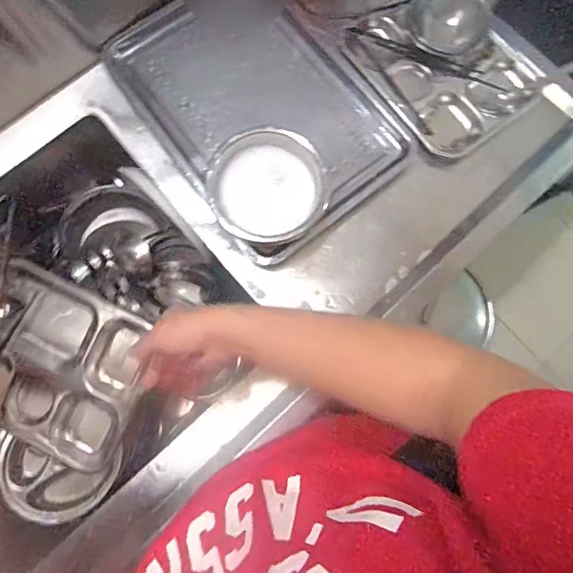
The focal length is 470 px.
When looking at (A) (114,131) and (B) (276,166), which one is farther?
(A) (114,131)

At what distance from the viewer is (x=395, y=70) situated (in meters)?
0.74

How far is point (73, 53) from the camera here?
813mm

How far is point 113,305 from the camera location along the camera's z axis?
72.7cm

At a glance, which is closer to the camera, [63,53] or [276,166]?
[276,166]

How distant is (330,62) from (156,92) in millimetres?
302

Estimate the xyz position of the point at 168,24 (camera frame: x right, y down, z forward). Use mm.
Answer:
(-205, -455, 734)

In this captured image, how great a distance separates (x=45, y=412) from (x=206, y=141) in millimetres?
483

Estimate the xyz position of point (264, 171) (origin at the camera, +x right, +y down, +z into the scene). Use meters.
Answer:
(-0.033, -0.176, 0.677)

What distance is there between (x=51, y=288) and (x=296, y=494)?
1.836ft

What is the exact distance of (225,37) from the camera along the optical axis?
735 millimetres

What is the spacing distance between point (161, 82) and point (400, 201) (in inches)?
17.53

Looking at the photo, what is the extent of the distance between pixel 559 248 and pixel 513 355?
406 mm

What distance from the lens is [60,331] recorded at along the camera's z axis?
0.75m

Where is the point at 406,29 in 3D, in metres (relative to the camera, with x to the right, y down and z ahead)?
(0.204, -0.440, 0.742)

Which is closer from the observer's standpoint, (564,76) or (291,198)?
(291,198)

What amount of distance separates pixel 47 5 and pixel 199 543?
2.761 ft

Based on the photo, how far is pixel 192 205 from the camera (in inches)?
28.62

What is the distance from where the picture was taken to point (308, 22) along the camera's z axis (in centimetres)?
75.0

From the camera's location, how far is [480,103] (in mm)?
743

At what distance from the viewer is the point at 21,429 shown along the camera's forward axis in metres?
0.72
